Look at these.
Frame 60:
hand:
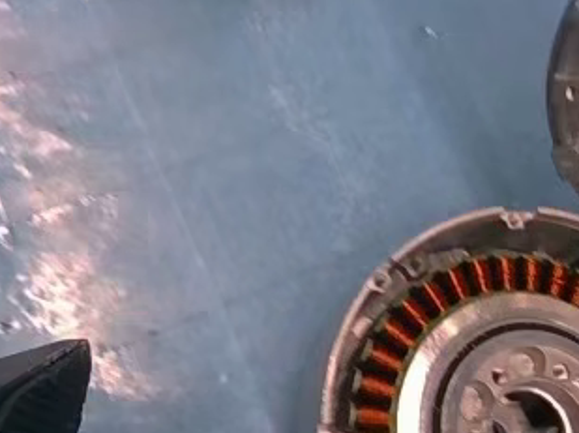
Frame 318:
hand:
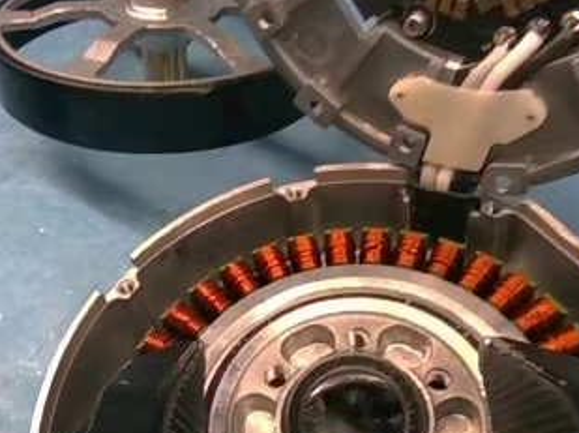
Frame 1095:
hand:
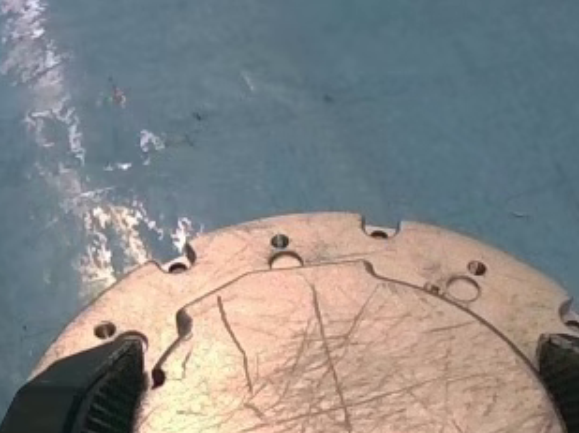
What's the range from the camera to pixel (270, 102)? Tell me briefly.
21.3 centimetres or so.
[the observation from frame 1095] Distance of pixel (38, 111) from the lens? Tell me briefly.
Around 20.6 centimetres.
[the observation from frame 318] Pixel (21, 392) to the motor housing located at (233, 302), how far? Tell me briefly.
Just about 5.9 centimetres.
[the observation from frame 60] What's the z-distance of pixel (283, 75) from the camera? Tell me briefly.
I'd estimate 21.4 centimetres.
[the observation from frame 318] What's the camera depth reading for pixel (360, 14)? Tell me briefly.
Close to 12.8 centimetres.
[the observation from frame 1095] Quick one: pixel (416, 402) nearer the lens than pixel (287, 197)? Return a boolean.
True
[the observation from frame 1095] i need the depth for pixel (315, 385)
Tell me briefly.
9.3 centimetres, roughly.
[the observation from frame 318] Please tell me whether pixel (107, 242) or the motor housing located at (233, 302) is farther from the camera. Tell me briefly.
That would be pixel (107, 242).
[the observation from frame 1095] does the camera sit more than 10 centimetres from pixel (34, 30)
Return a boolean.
True
